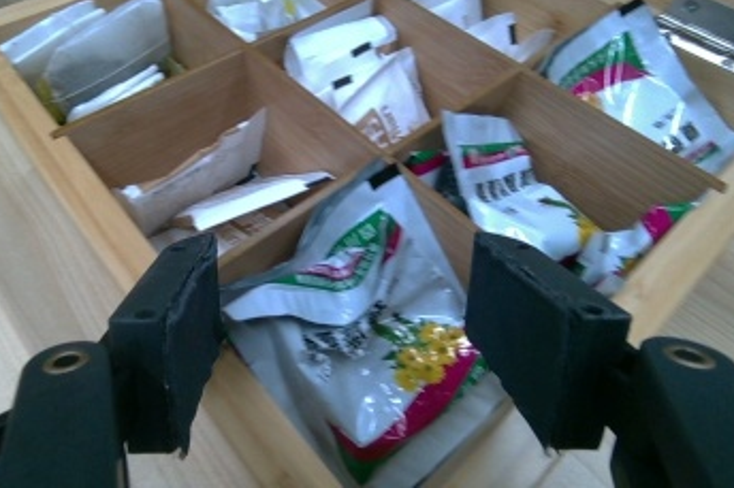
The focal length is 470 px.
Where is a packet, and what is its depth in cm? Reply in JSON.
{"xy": [350, 342], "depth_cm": 11.8}
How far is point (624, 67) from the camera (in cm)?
18.4
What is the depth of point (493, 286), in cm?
8.6
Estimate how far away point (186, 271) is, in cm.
7.9
